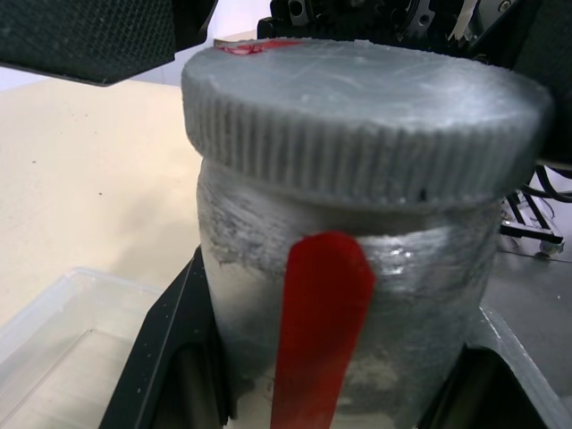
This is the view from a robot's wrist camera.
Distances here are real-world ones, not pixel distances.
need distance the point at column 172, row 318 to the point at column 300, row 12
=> 4.1 inches
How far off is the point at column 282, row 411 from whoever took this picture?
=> 2.4 inches
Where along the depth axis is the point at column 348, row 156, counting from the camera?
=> 1.8 inches
